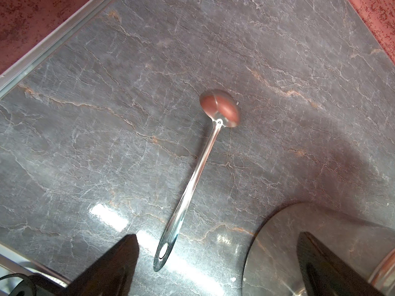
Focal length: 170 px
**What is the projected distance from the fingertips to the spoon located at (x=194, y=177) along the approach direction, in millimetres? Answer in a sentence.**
Ignoring sideways offset, the spoon located at (x=194, y=177) is ahead of the fingertips along the tool axis by 141 millimetres.

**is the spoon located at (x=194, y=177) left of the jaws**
yes

